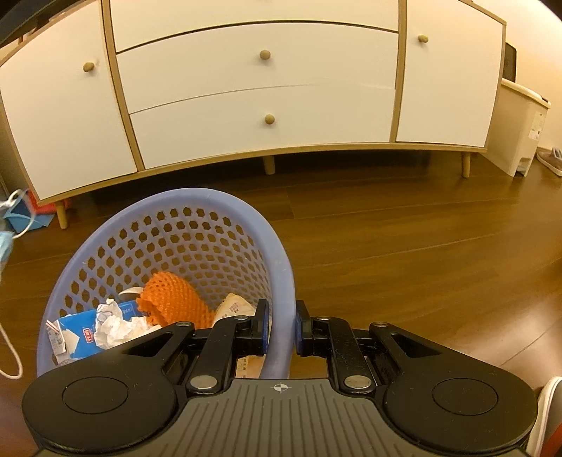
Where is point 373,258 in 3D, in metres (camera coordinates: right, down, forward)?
(0.175, 0.028, 0.476)

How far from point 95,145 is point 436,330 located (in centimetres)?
77.7

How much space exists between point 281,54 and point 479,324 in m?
0.619

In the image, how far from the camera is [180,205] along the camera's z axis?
19.1 cm

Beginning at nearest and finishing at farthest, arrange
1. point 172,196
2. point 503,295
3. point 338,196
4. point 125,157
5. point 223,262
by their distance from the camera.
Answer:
1. point 172,196
2. point 223,262
3. point 503,295
4. point 125,157
5. point 338,196

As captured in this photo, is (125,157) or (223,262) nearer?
(223,262)

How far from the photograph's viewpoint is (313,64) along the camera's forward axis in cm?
43.7

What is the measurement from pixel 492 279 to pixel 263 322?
1.786 ft

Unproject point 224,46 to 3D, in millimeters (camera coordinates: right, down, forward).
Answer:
(-108, -376, 387)

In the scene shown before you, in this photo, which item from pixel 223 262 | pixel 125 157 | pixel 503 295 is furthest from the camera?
pixel 125 157

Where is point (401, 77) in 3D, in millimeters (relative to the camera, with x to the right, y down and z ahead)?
(272, -378, 462)

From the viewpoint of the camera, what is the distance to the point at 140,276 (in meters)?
0.225

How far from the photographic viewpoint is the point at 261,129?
0.524 meters

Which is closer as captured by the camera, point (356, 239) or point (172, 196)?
point (172, 196)

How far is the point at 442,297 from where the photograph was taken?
1.300 feet

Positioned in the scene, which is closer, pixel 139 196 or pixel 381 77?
pixel 381 77

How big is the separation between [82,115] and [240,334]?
615mm

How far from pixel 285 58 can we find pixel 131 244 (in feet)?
1.455

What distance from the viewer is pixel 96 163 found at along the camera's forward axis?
49.0 cm

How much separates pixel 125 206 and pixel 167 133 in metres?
0.296

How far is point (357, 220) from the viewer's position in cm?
55.9

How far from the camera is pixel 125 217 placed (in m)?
0.196

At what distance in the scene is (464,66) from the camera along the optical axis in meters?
0.430
